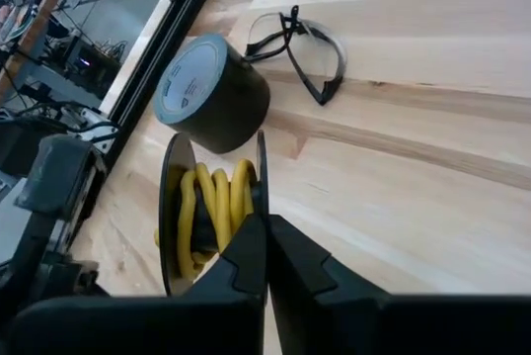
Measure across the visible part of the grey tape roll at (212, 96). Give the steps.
Real span ≈ 12.4 cm
Opposite edges: (172, 60), (249, 137)
Span in the image = √((249 - 172)² + (137 - 60)²) = 109 px
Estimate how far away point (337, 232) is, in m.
0.24
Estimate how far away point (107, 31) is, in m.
3.37
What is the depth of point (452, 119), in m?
0.22
